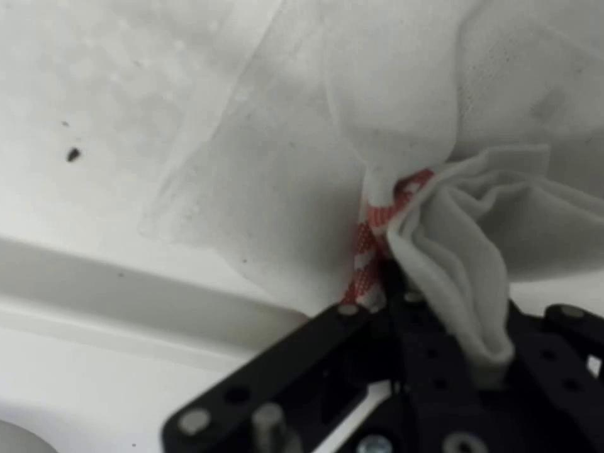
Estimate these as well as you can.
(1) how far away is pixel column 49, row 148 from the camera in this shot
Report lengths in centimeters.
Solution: 16.7 centimeters
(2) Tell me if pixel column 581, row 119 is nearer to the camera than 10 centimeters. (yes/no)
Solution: No
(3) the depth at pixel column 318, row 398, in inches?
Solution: 4.1 inches
